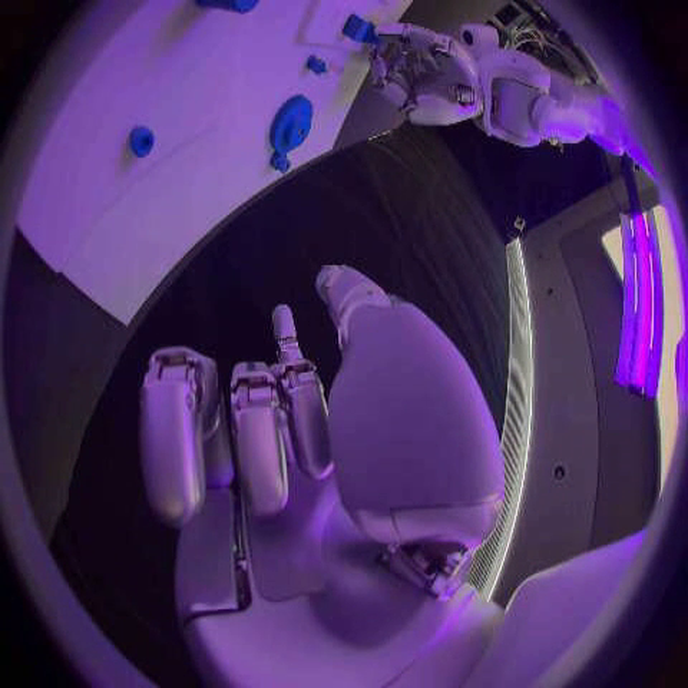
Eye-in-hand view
Q1. Between the surface at (222, 172) and the surface at (184, 194), which is at greater depth? Answer in a sentence.
A1. The surface at (222, 172) is the farther one.

Q2. What's the spatial distance between the surface at (208, 158) and the surface at (265, 138)? Report lengths in millimetres. Tell me briefly.
A2. About 73 millimeters, straight-line.

Q3. Find the real distance, not the image one, between the surface at (212, 154) and the surface at (222, 172). Report lengths in millimetres. Answer in a sentence.
A3. They're about 29 millimeters apart.

Q4. please estimate depth for the surface at (194, 215)
Report lengths in millimetres. Answer in a sentence.
A4. It's roughly 147 millimeters from the lens.

